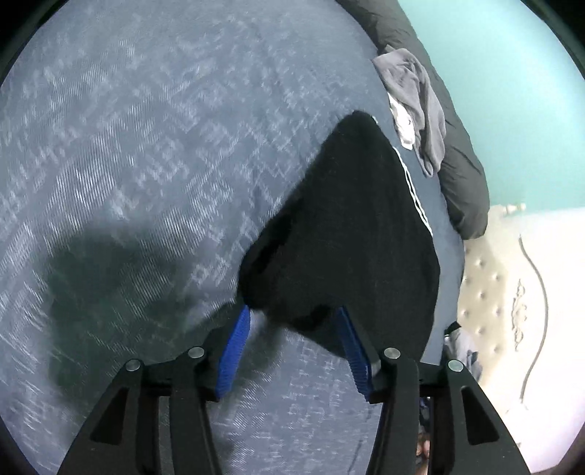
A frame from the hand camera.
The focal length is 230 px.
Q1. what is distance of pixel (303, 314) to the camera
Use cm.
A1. 14.7 cm

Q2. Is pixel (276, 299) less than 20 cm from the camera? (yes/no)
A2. yes

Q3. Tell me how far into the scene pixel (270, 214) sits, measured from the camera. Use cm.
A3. 14.4 cm

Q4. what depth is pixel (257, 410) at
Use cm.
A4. 12.6 cm

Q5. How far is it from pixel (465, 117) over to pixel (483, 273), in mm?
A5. 843 mm

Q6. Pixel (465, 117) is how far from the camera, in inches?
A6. 28.6 in

